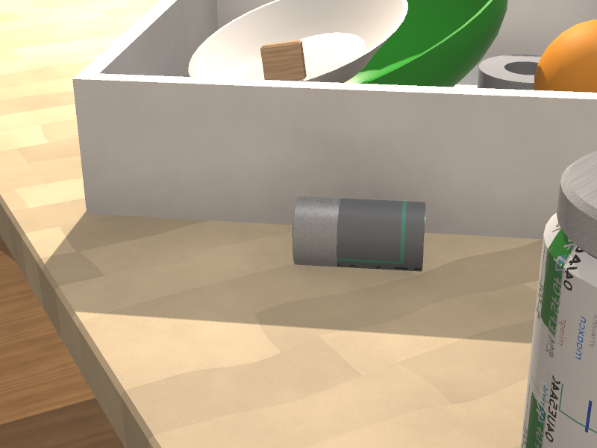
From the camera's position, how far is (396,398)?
397 mm

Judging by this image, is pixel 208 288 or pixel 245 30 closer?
pixel 208 288

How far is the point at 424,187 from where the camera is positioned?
51.7cm

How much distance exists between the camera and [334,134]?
512 mm

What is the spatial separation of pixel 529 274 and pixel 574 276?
192 mm

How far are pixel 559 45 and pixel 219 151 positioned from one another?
21.6 cm

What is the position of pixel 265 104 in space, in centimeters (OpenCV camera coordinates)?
(-1.7, -6.0, 51.0)

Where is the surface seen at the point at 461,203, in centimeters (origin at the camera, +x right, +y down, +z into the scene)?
(8.2, -1.0, 51.8)

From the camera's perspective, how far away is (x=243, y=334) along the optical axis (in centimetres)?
43.9

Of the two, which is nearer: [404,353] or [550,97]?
[404,353]

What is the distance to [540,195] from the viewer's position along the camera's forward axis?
1.674 feet

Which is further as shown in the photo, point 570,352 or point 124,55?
point 124,55

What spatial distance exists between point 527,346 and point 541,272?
115 mm

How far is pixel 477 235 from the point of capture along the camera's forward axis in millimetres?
524

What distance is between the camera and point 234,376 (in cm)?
41.1

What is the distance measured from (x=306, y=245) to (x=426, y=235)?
7.8cm

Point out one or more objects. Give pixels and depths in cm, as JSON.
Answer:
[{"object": "plate", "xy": [310, 23], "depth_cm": 68.6}]

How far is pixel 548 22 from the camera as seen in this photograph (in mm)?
759
